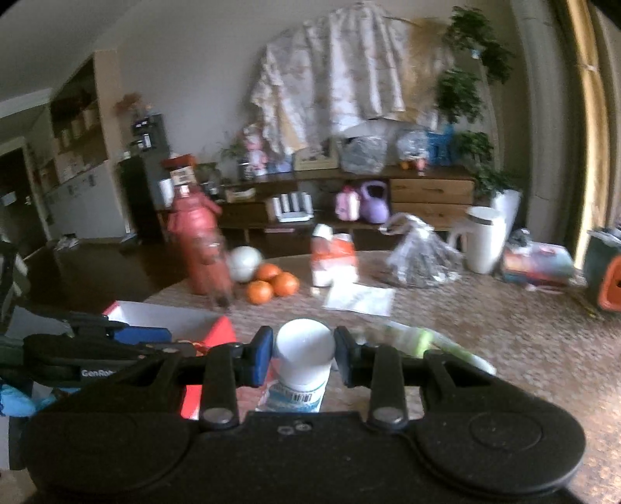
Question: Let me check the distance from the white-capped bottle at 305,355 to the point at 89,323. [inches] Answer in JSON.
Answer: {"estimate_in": 8.2}

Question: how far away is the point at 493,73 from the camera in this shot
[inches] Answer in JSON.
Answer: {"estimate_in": 43.2}

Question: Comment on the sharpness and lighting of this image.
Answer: The image is somewhat soft and grainy, with fairly dim indoor lighting.

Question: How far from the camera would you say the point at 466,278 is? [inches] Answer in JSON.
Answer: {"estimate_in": 22.3}

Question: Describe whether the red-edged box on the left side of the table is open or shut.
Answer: The box is open.

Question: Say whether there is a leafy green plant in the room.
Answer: Yes, there is.

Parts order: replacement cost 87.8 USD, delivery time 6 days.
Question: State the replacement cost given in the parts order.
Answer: 87.8 USD

